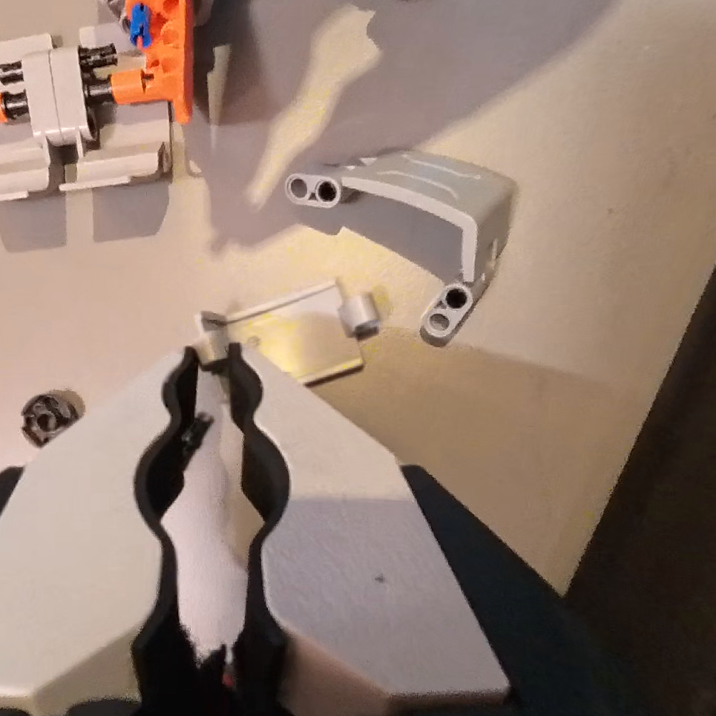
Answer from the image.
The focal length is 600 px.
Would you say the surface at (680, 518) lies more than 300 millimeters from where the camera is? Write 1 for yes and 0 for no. 0
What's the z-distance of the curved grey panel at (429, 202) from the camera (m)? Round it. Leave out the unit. 0.14
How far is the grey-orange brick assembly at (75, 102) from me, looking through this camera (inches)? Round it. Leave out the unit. 6
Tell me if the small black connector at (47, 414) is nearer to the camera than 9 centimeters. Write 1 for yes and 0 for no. 0
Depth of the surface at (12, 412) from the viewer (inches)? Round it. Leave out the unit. 6
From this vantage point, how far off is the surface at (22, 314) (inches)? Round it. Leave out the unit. 6
